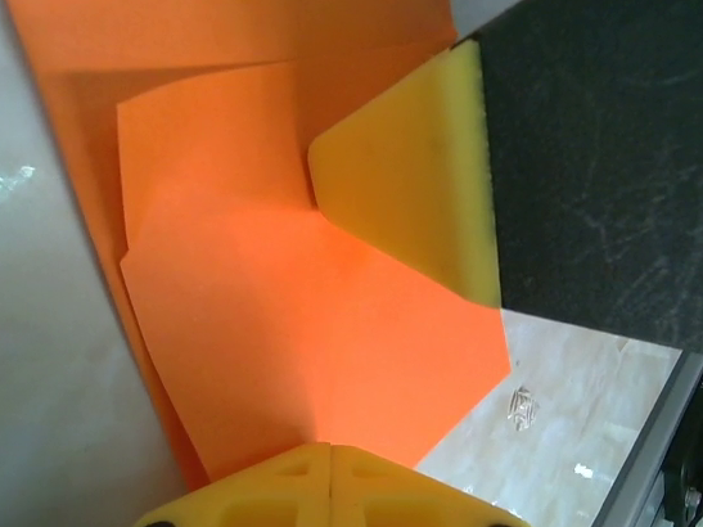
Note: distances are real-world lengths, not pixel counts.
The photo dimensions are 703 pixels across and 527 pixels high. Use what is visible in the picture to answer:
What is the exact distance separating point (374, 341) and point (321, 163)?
0.042m

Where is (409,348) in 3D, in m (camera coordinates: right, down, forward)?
(0.014, 0.021, 0.123)

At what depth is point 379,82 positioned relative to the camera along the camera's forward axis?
4.25 inches

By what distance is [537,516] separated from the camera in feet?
0.615

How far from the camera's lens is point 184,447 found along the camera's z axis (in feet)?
0.269

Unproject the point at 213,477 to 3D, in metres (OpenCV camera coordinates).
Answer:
(-0.024, 0.038, 0.086)

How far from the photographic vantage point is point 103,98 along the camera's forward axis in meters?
0.069

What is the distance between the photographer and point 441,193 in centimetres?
6.9

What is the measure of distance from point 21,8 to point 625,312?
81 mm

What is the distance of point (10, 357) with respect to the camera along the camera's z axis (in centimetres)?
6.3

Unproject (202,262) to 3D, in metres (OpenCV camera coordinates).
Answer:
(-0.024, 0.000, 0.081)

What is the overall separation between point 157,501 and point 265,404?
24 mm

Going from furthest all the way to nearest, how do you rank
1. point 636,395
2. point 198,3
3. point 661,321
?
point 636,395
point 198,3
point 661,321

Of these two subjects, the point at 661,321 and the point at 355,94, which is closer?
the point at 661,321

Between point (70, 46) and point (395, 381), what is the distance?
0.091 metres

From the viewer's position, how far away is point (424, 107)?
0.068m

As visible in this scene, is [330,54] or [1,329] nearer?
[1,329]

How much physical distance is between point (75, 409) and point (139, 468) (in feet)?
0.049

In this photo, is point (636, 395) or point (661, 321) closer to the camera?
point (661, 321)

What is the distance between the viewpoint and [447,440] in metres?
0.139

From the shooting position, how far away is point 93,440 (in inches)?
2.80

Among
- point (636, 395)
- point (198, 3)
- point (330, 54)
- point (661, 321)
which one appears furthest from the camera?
point (636, 395)
